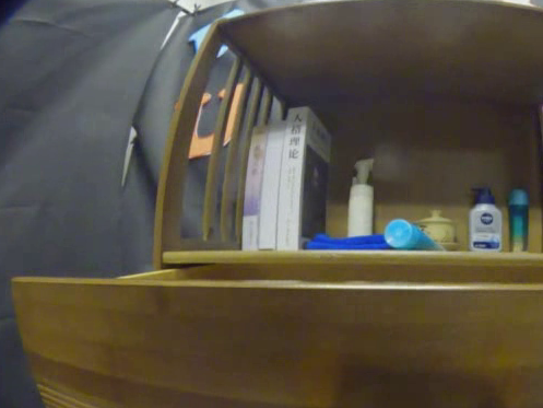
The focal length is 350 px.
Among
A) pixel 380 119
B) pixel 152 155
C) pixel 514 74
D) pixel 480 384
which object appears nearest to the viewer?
pixel 480 384

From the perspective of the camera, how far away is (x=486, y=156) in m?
0.554

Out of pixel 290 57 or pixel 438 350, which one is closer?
pixel 438 350

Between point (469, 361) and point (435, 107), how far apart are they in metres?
0.621

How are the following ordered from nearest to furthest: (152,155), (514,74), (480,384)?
(480,384)
(514,74)
(152,155)

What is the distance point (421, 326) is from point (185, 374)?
0.365ft

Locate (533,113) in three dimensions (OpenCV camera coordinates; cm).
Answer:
(46.7, -23.9, 52.7)

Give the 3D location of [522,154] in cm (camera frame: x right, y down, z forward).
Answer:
(44.2, -13.1, 52.9)

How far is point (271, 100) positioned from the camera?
2.100ft

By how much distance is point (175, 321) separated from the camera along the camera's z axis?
14.6 cm

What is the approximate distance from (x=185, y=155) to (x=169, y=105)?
973 mm

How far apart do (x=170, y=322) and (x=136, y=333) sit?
0.027m

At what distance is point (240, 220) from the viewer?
56.3 centimetres

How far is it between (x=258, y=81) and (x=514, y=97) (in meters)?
0.464

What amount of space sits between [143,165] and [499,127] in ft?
3.743

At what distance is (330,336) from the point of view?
0.121m

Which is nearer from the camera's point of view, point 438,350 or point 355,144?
point 438,350

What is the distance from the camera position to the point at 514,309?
0.097 m

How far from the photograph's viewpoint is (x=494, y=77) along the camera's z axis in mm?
479

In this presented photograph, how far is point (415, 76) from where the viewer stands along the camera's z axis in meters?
0.544

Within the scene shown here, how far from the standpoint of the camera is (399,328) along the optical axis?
0.112 meters

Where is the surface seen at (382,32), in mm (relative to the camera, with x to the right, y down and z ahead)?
(122, -294, 438)

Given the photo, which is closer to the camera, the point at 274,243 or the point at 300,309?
the point at 300,309
